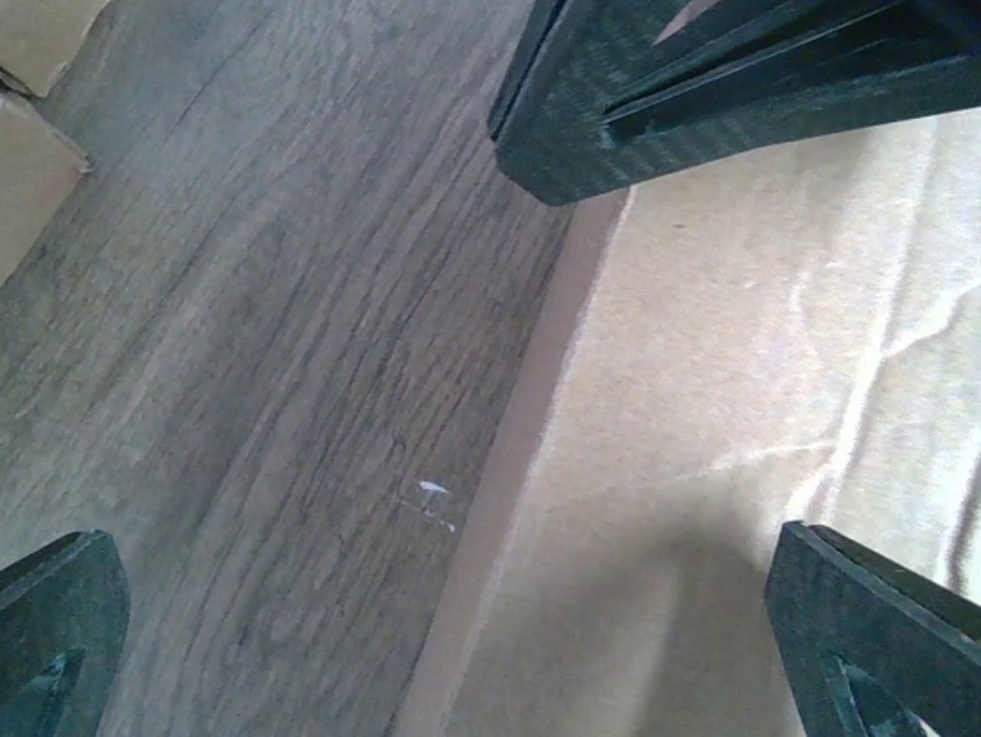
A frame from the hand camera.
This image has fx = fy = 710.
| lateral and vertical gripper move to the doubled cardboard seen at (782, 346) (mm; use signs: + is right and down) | (50, -24) |
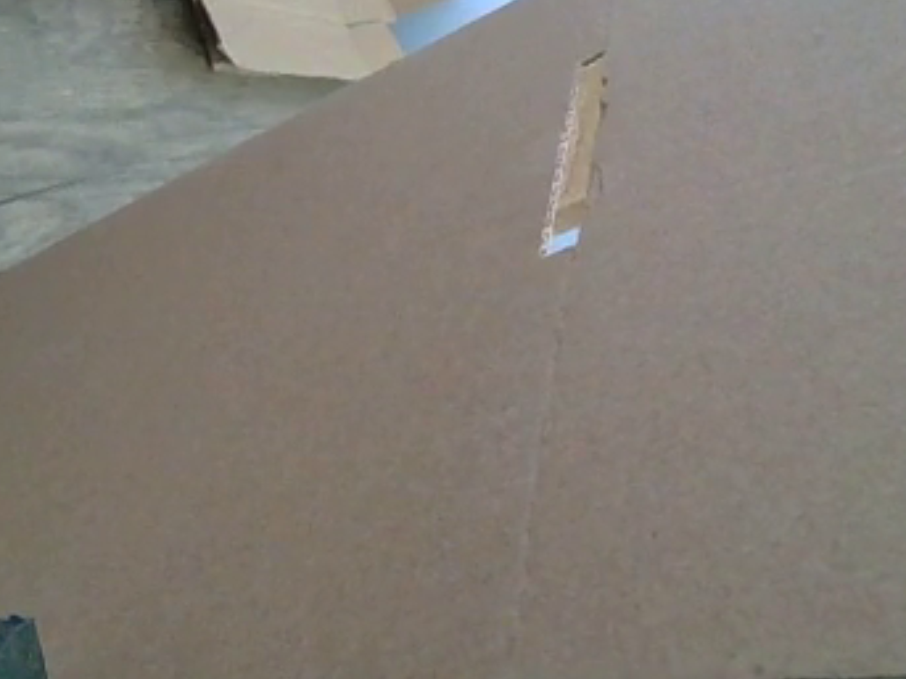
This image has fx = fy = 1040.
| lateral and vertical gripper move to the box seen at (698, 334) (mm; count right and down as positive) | (31, -29) |
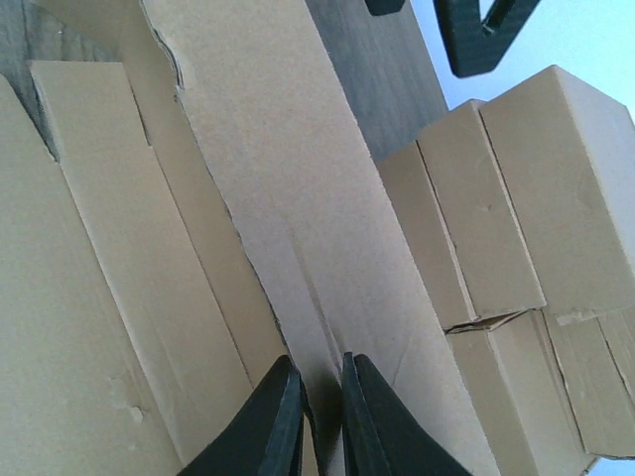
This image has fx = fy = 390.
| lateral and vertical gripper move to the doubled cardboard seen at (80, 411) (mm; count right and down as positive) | (-127, 98) |
